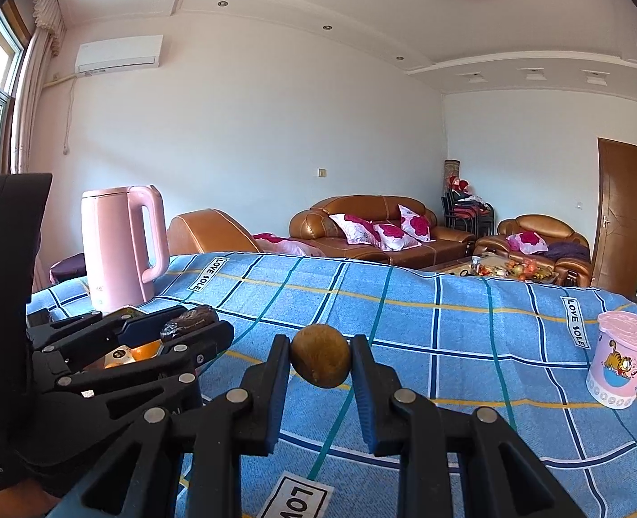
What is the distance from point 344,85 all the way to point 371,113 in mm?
517

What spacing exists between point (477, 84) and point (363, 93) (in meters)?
2.01

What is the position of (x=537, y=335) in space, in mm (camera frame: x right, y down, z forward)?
(287, 96, 267)

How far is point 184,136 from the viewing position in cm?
200.5

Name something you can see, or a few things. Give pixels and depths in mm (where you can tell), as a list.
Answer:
- wall air conditioner (119, 53)
- brown kiwi (321, 361): 105 mm

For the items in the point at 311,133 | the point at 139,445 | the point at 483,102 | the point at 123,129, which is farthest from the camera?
the point at 483,102

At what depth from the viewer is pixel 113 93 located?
1.52m

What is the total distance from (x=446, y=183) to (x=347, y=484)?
14.782ft

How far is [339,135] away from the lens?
2874 mm

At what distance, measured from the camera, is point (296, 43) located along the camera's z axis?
2.32m

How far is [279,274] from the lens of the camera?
1.479 feet

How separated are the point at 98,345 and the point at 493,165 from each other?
4.57 meters

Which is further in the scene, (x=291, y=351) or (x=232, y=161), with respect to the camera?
(x=232, y=161)

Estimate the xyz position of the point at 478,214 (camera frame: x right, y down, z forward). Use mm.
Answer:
(2215, -633, 3325)

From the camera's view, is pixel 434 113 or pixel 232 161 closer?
pixel 232 161

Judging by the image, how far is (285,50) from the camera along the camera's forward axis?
2.29 metres

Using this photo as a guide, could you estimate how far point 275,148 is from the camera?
2.51 meters

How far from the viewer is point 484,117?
335.6 centimetres
